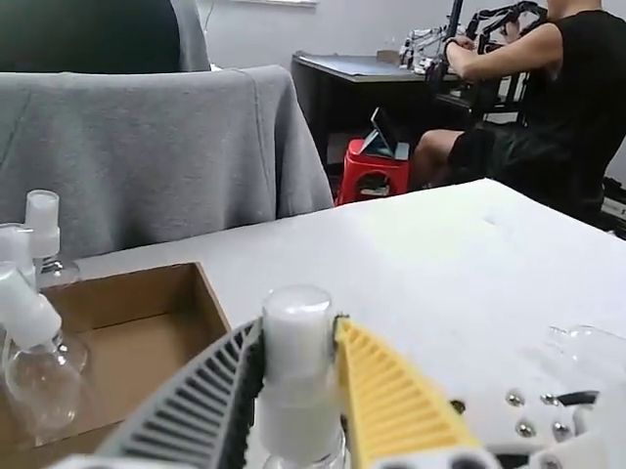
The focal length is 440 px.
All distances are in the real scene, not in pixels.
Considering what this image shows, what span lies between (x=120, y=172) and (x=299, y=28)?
205.7 centimetres

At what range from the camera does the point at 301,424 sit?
125mm

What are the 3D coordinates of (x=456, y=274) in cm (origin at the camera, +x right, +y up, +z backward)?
(17.5, -4.6, -54.4)

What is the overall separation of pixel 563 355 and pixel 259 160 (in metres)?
0.409

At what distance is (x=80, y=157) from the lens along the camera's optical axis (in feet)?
1.555

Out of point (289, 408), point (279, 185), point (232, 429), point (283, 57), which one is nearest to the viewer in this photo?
point (232, 429)

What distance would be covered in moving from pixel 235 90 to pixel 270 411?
46.1cm

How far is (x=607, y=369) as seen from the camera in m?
0.419

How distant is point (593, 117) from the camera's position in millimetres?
1289

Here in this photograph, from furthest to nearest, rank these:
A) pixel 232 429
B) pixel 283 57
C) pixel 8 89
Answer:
pixel 283 57
pixel 8 89
pixel 232 429

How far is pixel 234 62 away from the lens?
2210mm

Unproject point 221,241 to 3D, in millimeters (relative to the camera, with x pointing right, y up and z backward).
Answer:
(-126, -7, -598)

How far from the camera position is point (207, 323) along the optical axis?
16.99 inches

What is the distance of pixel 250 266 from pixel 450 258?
10.10 inches

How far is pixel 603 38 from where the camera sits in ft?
4.001

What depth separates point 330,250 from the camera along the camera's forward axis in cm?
59.3

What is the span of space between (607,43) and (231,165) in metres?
1.213

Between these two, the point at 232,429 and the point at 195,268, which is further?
the point at 195,268

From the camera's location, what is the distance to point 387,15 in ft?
8.124

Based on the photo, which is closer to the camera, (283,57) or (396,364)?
(396,364)

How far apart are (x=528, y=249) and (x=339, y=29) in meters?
2.130

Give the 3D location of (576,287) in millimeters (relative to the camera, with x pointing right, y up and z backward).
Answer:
(309, -60, -523)

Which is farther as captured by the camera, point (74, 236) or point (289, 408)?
point (74, 236)
